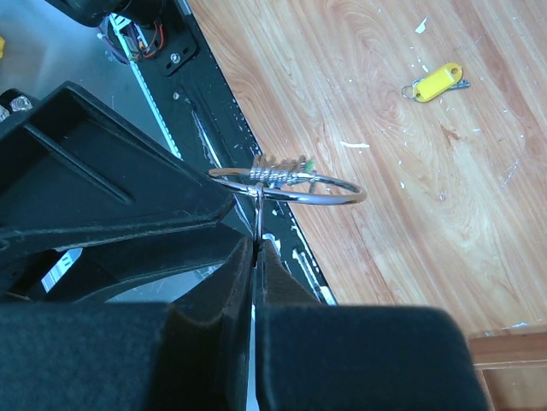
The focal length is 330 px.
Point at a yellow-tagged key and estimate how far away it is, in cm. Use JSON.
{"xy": [447, 76], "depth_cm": 33.8}
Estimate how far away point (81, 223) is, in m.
0.115
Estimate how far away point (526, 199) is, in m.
0.332
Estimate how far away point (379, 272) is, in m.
0.406
